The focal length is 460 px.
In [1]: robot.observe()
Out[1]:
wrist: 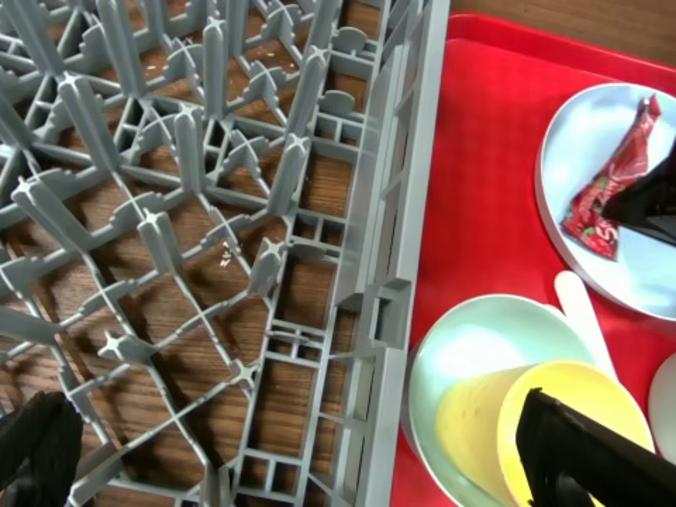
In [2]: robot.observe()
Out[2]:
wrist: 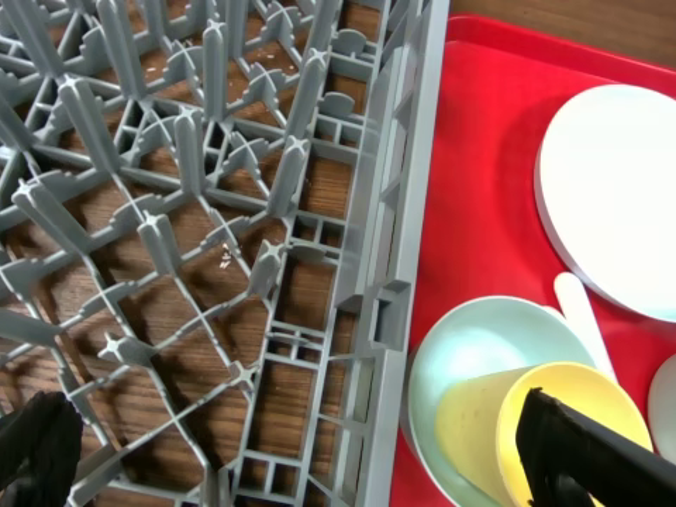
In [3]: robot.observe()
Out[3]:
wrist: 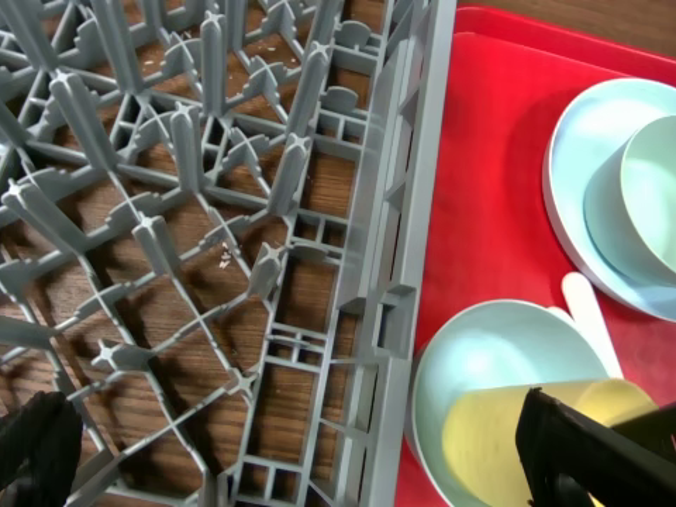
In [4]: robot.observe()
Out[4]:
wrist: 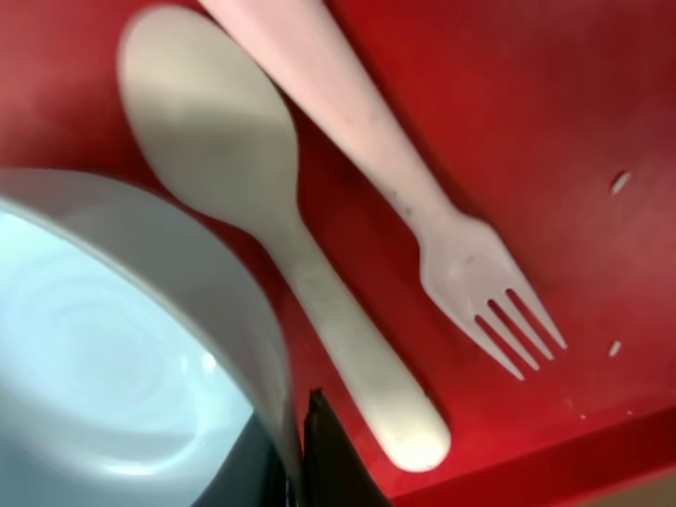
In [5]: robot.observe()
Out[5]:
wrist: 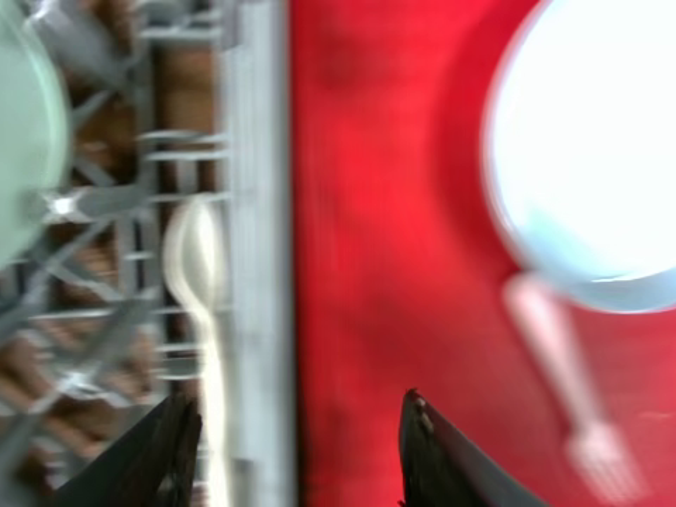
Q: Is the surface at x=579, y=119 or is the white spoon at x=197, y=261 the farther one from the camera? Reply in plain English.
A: The surface at x=579, y=119, by depth.
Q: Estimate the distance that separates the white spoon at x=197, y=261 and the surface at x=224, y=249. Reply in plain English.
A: Close to 1.4 centimetres.
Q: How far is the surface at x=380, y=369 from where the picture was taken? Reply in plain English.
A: The camera is 25.2 centimetres from the surface at x=380, y=369.
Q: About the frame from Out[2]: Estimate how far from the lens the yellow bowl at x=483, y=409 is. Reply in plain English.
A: Depth: 22.1 centimetres.
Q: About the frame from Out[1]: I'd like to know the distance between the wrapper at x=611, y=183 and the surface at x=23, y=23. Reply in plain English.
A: I get 38.7 centimetres.
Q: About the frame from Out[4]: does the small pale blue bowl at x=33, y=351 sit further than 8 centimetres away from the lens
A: yes
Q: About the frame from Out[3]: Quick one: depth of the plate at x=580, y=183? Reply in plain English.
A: I'd say 34.4 centimetres.
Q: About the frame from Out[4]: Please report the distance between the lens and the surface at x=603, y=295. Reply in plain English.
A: It's roughly 15.1 centimetres from the lens.
